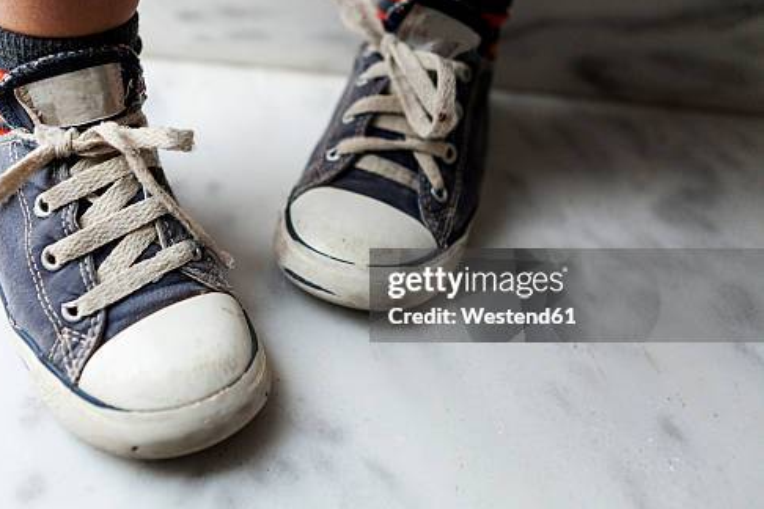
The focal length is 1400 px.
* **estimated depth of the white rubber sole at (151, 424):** 42.7 centimetres
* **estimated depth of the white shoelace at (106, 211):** 46.0 centimetres
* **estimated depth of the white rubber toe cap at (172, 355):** 43.4 centimetres
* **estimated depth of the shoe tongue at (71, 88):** 44.9 centimetres
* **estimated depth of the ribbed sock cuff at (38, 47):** 44.6 centimetres
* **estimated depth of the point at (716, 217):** 56.7 centimetres
